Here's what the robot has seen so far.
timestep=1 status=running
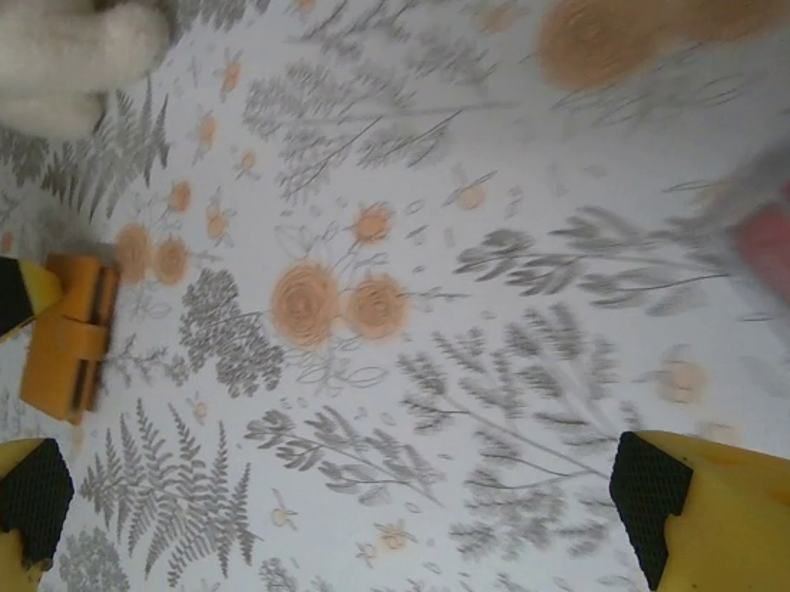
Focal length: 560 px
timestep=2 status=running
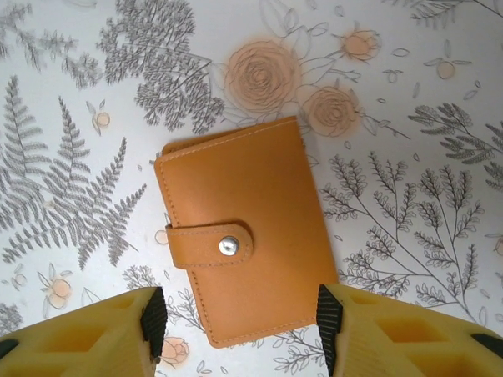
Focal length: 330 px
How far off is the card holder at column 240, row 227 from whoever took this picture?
About 16.2 centimeters
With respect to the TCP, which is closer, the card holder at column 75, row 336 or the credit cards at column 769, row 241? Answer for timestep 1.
The credit cards
